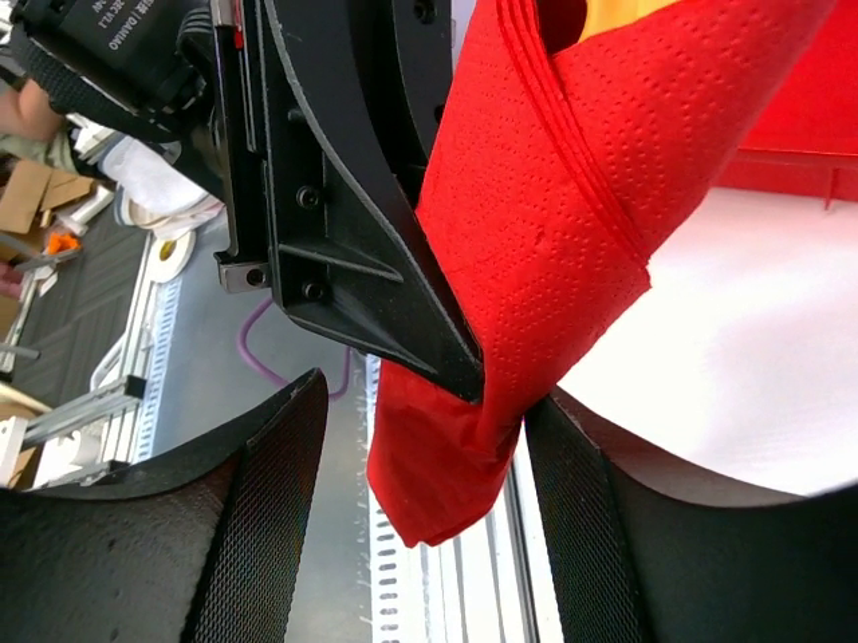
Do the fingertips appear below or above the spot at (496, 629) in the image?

Above.

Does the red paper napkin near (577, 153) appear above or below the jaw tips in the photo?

Above.

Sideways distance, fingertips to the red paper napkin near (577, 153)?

1.1 inches right.

